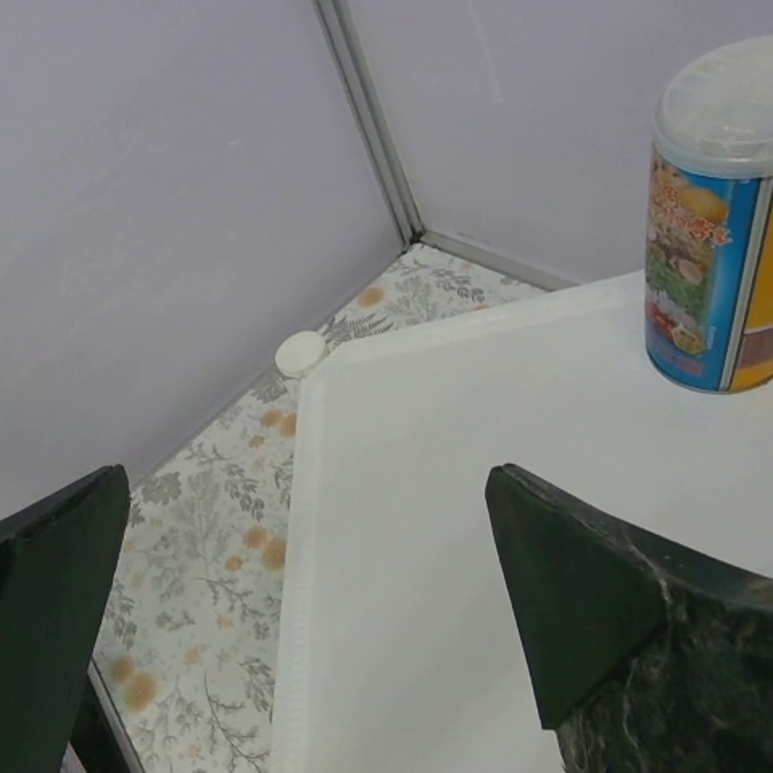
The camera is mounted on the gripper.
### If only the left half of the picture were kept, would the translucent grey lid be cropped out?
Yes.

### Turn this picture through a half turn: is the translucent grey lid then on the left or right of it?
Left.

